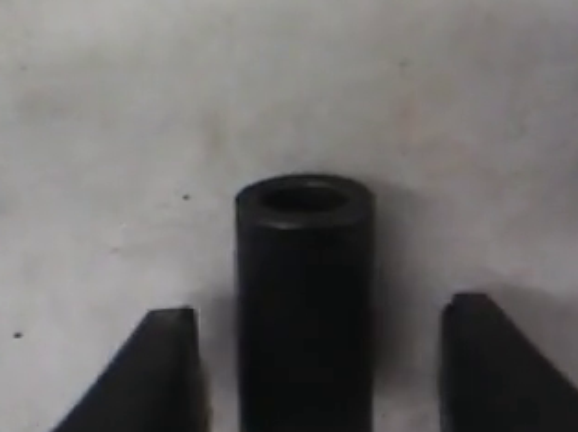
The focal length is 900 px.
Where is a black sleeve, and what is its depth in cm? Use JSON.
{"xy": [304, 315], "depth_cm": 10.1}
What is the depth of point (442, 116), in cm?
11.3
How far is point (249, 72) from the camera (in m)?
0.115
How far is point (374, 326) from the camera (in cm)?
12.1
